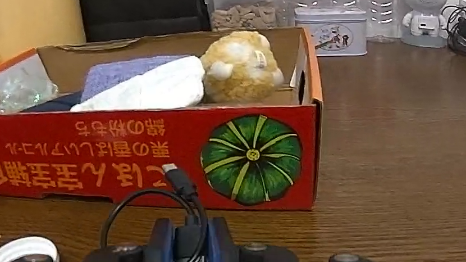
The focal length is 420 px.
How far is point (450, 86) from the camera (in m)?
0.410
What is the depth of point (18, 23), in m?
0.536
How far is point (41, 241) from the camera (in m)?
0.221
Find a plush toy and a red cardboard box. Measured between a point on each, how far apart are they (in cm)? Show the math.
Plush toy: pixel (242, 67), depth ≈ 28.4 cm
Red cardboard box: pixel (99, 168), depth ≈ 26.5 cm
Gap in the image plane ≈ 11.7 cm
Depth gap = 28.4 − 26.5 = 1.9 cm
Straight-line distance = √(gap in the image plane² + depth gap²) = √(11.7² + 1.9²) = 11.9 cm
